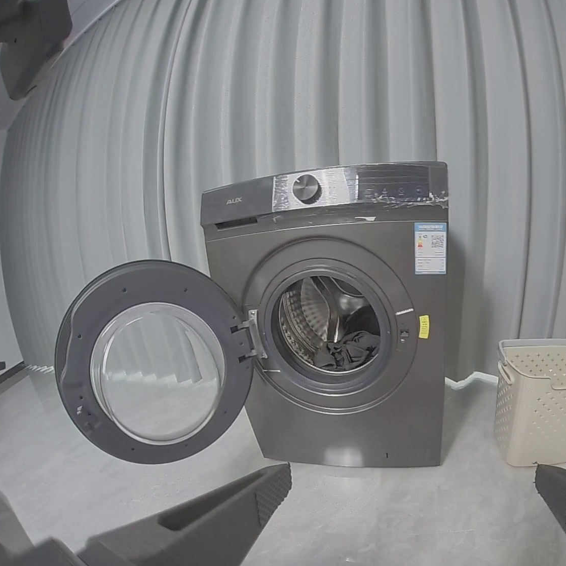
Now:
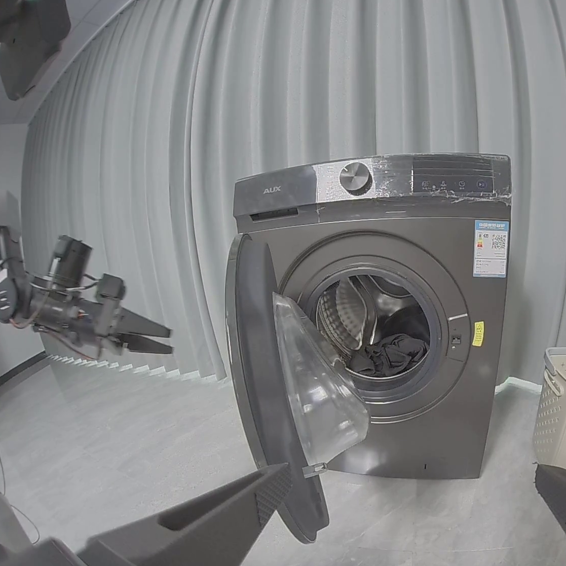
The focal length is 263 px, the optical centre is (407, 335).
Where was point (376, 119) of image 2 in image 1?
[338, 127]
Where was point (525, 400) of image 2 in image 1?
[488, 392]
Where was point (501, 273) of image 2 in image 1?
[441, 270]
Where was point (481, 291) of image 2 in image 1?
[423, 287]
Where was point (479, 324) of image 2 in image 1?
[424, 317]
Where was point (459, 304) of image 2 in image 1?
[405, 300]
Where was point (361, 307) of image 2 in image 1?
[324, 307]
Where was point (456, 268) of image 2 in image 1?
[400, 267]
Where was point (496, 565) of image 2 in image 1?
[455, 547]
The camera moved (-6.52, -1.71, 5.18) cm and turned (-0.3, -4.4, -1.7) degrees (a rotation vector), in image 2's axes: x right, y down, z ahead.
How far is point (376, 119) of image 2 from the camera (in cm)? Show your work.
Match in image 1: (338, 127)
Lens distortion: too large to triangulate
Depth by eye ~ 84.7 cm
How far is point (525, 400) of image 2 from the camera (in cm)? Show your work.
Match in image 1: (488, 392)
Lens distortion: too large to triangulate
Depth by eye ~ 109.6 cm
